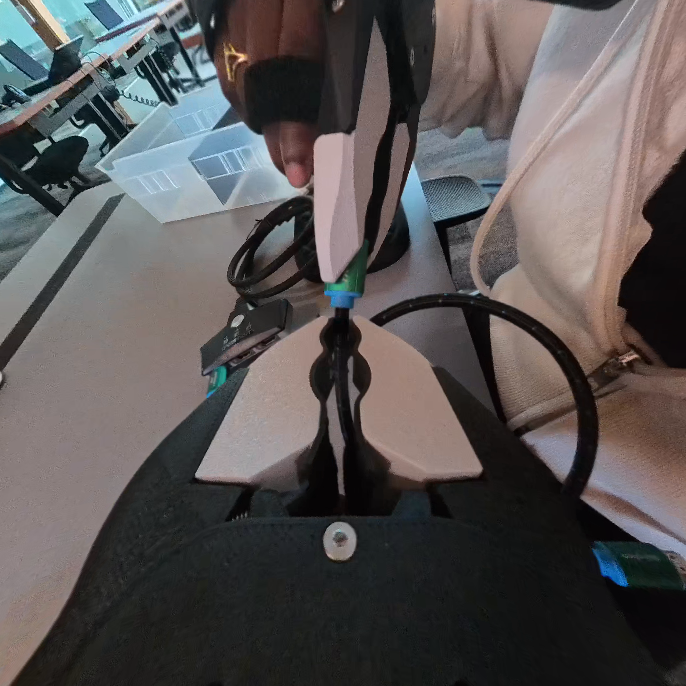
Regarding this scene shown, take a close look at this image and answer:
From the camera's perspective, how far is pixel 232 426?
0.246ft

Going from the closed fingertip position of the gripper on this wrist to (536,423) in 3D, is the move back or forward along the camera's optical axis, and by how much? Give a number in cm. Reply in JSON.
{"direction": "forward", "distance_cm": 4.1}

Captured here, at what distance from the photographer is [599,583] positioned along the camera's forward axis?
47mm

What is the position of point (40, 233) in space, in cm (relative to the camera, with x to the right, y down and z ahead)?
(-280.7, -101.8, 267.4)

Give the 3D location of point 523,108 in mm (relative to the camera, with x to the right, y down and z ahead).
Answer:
(113, -146, 179)

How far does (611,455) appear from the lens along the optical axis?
0.15m

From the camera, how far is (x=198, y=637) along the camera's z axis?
0.130 feet

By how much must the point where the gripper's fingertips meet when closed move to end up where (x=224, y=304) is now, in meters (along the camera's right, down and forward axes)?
(-0.135, -0.034, 0.185)

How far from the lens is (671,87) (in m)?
0.10

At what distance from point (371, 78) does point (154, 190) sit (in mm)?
447

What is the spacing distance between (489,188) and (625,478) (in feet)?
5.12

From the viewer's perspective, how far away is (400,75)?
13.1 cm

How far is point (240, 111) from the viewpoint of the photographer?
0.469 feet

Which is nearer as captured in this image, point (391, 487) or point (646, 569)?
point (391, 487)

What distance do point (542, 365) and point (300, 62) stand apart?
0.20 m

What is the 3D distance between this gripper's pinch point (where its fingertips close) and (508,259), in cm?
122.5

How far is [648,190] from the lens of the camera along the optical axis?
10.8 centimetres

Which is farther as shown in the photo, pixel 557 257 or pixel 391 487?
pixel 557 257

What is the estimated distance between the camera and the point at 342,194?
112mm

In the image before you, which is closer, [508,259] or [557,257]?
[557,257]

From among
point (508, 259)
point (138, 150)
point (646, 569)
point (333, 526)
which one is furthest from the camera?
point (508, 259)

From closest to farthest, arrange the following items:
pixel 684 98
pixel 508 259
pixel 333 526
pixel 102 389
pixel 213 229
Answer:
pixel 333 526, pixel 684 98, pixel 102 389, pixel 213 229, pixel 508 259

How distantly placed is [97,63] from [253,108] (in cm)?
317.3

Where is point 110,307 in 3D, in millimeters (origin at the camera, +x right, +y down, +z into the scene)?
(-316, -49, 391)

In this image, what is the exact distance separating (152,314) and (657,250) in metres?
0.43

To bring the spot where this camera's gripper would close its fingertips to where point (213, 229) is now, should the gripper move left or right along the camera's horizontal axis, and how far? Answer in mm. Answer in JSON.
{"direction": "left", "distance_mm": 192}

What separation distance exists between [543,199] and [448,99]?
0.565ft
